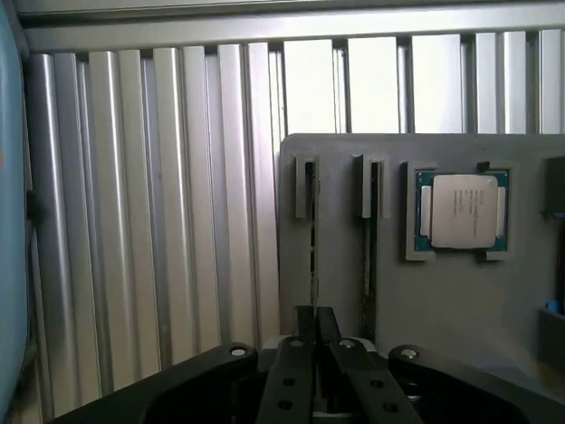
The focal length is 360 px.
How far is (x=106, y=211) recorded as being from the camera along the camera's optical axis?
8.87 inches

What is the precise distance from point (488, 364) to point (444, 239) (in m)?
0.09

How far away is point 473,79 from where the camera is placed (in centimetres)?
22.3

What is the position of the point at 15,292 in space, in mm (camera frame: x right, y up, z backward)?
(-143, -43, -188)

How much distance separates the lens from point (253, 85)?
0.22 m

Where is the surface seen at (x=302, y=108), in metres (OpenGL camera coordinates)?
(0.013, 0.064, -0.222)

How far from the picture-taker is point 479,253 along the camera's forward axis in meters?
0.21

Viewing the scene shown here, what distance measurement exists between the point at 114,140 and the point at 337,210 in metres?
0.15

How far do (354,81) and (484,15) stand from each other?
0.09 meters

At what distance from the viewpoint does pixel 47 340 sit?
22.7cm

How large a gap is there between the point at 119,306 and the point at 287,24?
207 mm

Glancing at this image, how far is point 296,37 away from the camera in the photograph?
0.22 m

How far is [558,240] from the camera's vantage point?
21.5 cm

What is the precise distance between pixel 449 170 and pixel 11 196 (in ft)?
0.81

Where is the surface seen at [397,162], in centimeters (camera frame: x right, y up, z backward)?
(6.9, 3.0, -21.4)

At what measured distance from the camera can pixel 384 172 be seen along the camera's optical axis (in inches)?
8.40

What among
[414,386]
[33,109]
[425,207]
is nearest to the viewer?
[414,386]

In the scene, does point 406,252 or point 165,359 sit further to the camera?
point 165,359

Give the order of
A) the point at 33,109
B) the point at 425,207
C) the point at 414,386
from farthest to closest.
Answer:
1. the point at 33,109
2. the point at 425,207
3. the point at 414,386

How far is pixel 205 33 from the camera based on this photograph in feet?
0.73

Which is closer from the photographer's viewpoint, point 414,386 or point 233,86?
point 414,386

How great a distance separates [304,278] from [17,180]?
168 mm
